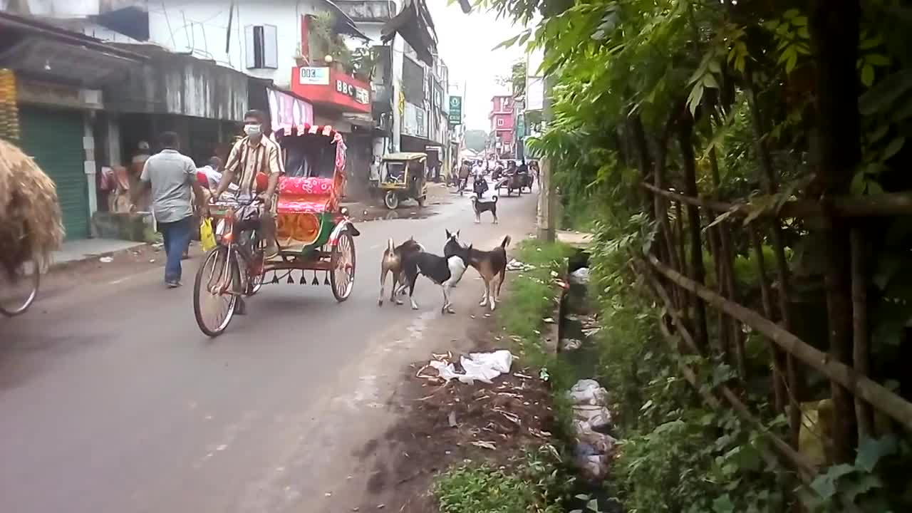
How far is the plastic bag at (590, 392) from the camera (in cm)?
627.0
